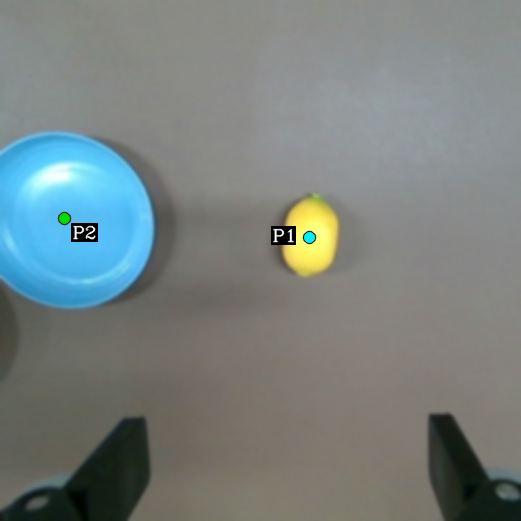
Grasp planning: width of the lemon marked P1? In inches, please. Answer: ~2.4in
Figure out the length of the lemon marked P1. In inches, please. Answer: ~3.5in
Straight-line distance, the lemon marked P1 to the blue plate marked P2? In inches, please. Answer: ~11.5in
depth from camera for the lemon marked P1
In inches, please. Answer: ~20.4in
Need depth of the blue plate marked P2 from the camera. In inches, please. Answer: ~21.8in
